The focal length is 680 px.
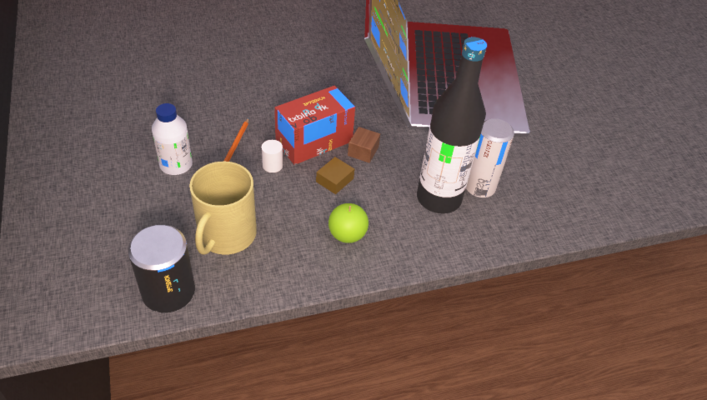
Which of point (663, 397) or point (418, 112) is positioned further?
point (663, 397)

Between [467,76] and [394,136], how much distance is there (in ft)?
1.010

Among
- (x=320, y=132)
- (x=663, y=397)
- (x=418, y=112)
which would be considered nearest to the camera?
(x=320, y=132)

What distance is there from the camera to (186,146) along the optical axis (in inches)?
42.65

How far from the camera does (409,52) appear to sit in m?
1.353

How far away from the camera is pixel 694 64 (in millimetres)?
1408

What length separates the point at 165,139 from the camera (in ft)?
3.443

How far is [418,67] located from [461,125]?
0.402 m

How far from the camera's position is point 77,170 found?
43.39 inches

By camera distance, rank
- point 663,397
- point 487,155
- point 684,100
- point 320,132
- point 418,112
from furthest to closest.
point 663,397 > point 684,100 > point 418,112 > point 320,132 > point 487,155

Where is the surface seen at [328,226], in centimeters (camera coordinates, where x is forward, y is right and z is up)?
(102.2, -3.7, -4.0)

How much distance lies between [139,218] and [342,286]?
1.096 ft

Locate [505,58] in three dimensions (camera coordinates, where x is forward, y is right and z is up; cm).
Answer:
(136.0, 30.6, 28.5)

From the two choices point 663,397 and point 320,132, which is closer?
point 320,132

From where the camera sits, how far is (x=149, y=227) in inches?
35.19

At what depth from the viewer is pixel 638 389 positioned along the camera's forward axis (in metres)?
1.822

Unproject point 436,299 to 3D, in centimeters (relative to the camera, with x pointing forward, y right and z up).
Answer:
(197.4, 24.3, -29.1)

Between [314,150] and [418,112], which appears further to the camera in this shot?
[418,112]

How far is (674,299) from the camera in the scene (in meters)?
2.027

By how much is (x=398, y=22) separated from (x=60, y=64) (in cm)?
65.4

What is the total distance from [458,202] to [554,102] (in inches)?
14.11

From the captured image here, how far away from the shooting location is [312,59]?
1.338 m

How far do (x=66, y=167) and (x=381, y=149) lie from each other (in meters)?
0.525
